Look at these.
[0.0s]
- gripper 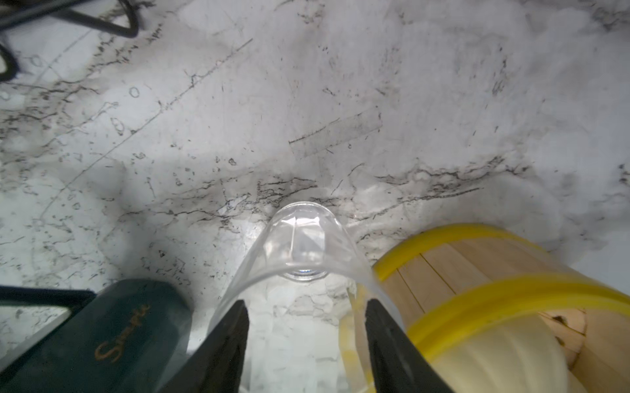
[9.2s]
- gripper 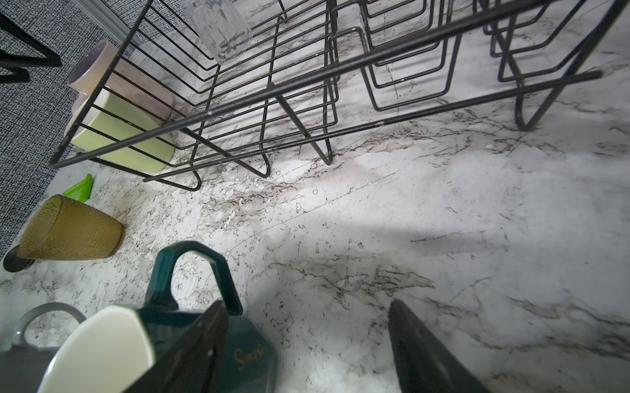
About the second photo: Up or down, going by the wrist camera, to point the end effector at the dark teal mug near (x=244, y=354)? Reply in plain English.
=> The gripper should go down.
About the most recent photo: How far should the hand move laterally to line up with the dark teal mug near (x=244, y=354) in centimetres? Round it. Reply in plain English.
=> It comes to 4 cm to the left.
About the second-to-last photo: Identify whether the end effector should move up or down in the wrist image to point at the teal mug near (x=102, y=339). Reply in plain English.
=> Camera frame says down.
